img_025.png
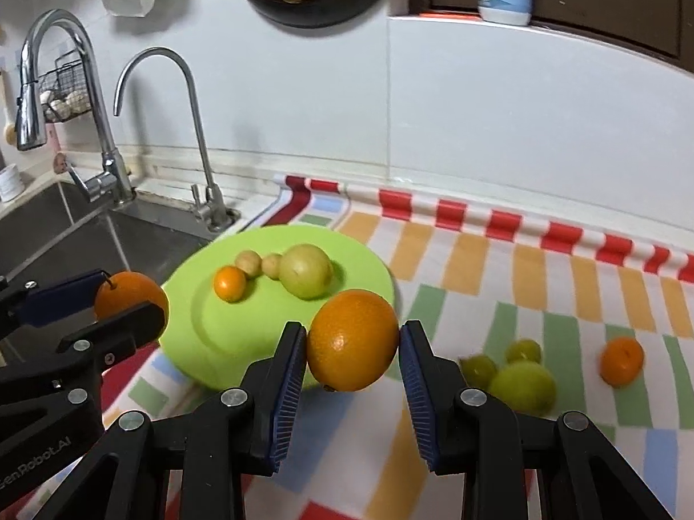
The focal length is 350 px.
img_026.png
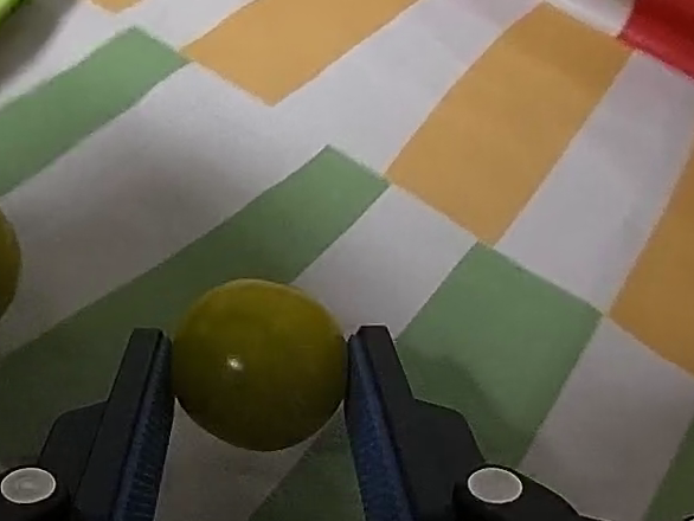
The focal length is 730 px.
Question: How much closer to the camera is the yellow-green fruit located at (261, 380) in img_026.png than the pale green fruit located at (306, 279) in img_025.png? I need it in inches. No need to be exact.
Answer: 8 in

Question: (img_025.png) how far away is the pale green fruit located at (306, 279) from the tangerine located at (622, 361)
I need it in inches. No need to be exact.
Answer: 11 in

